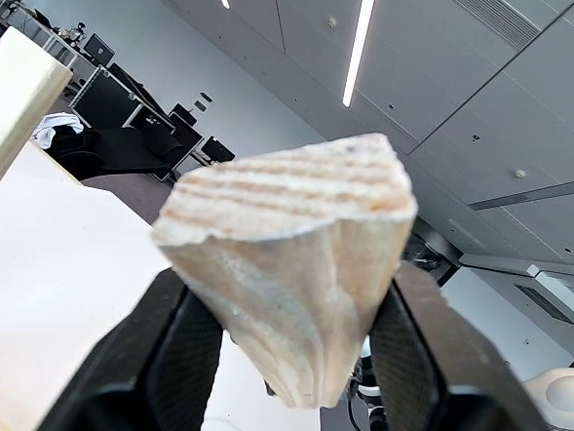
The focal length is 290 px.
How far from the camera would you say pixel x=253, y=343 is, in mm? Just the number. 79
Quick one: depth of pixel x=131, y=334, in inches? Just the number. 2.2
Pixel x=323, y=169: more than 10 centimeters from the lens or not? no
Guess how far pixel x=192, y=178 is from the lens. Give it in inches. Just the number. 2.8
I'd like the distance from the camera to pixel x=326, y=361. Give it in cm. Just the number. 8.1
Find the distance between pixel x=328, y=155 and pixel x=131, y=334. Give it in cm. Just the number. 5.7
